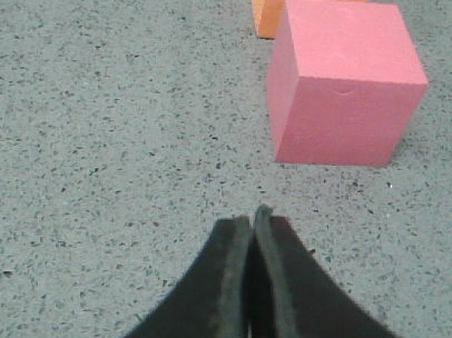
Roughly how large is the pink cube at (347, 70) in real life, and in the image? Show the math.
True size ~ 8.2 cm
Opposite edges: (341, 164), (353, 2)
Size in pixels = sqrt((353 - 341)**2 + (164 - 2)**2) = 162 px
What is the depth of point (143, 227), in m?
0.24
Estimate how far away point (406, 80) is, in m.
0.24
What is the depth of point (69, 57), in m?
0.31
